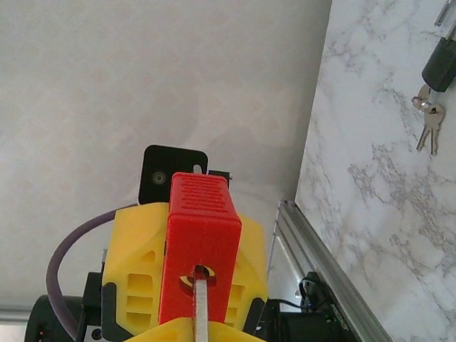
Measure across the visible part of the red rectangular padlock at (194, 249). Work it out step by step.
True span: about 2.1 cm
Edge pixels: (165, 247), (236, 254)
Span in pixels = sqrt((236 - 165)^2 + (254 - 247)^2) = 71 px
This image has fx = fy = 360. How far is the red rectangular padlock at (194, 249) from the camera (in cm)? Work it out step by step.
Distance from the camera = focal length * true span / span in pixels = 360 * 2.1 / 71 = 10.6 cm
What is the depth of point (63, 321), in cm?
20.1
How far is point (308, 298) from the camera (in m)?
0.50
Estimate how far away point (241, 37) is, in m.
0.57
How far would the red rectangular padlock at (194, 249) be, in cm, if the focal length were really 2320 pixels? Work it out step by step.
Distance from the camera = focal length * true span / span in pixels = 2320 * 2.1 / 71 = 68.6 cm
